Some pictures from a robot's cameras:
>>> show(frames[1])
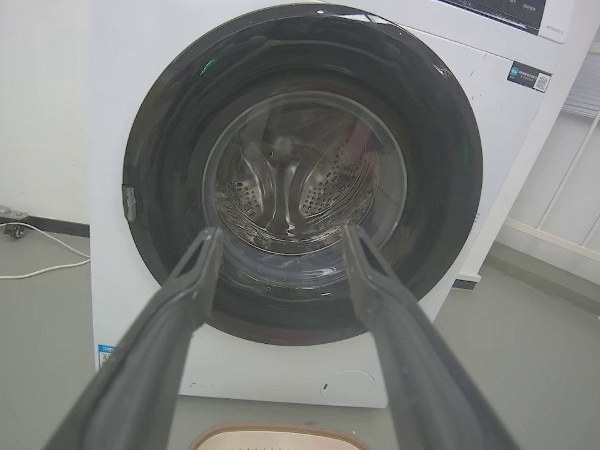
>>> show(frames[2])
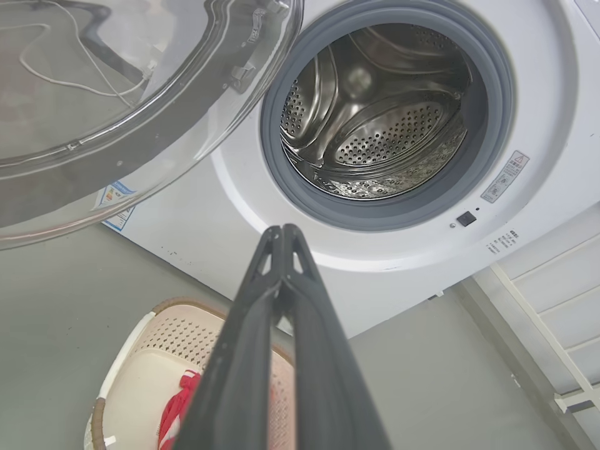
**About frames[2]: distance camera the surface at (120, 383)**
18.4 in

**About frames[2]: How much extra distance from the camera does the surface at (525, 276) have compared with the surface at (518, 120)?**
51.3 in

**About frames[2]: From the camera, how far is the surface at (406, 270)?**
22.1 in

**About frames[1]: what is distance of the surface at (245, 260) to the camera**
20.3 in

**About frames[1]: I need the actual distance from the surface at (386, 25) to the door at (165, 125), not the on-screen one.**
11.1 in

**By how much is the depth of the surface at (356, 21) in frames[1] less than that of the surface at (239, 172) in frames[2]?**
6.5 in

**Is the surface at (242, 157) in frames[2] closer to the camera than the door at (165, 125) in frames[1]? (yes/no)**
No

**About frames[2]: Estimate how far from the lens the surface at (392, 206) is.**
21.2 in

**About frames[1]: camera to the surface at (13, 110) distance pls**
33.4 in

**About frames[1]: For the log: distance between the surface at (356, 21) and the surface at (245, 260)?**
14.7 in

